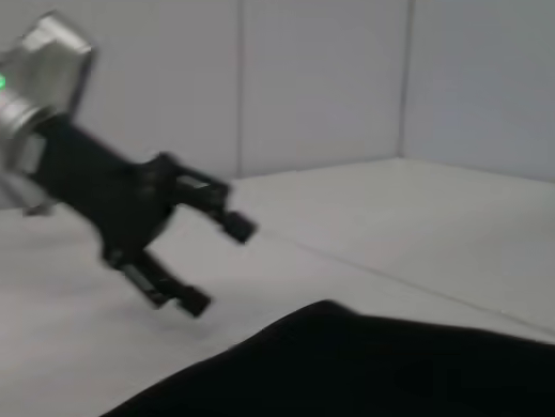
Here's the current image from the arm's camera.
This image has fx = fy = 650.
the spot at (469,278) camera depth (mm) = 622
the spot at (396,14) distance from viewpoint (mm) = 1246
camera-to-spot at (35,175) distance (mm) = 464
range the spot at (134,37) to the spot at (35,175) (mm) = 513
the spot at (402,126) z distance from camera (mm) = 1309
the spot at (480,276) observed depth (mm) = 630
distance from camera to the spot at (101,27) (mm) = 894
